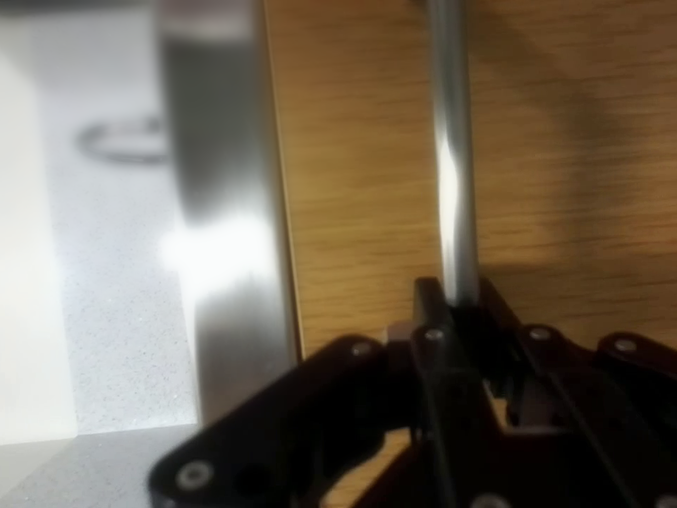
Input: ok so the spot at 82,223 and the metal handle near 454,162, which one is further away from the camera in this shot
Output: spot at 82,223
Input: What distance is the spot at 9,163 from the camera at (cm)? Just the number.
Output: 93.0
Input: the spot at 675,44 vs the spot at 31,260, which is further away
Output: spot at 31,260
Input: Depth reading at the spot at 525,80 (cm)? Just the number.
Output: 16.3
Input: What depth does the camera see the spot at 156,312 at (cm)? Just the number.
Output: 95.8
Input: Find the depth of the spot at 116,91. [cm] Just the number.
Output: 91.7
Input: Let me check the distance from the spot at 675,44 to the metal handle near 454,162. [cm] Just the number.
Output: 9.7
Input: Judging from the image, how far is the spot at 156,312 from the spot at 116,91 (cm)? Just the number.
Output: 39.5
